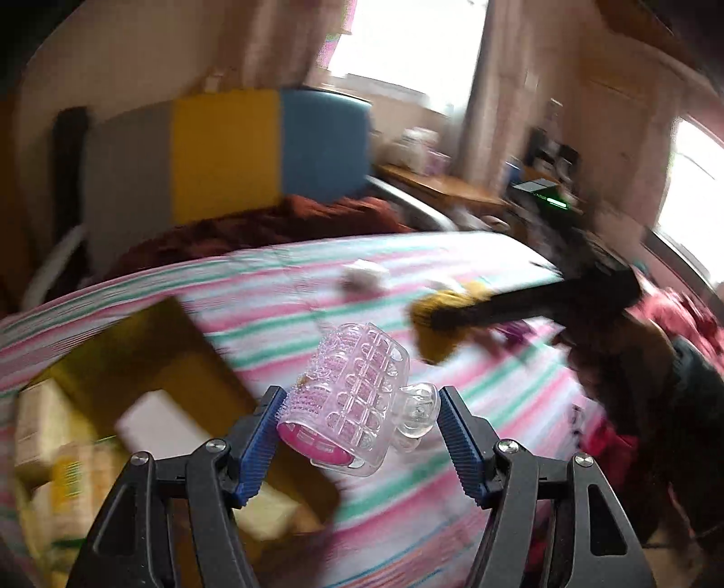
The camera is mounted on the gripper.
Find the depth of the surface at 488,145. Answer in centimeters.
Roughly 131.9 centimeters from the viewpoint.
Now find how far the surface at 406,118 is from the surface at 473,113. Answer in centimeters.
About 45.9 centimeters.
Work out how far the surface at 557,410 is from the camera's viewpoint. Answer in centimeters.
It's about 28.6 centimeters away.
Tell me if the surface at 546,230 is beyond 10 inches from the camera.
No.
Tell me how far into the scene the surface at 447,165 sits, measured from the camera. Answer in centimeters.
147.4 centimeters or so.
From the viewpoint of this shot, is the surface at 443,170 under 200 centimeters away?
Yes.
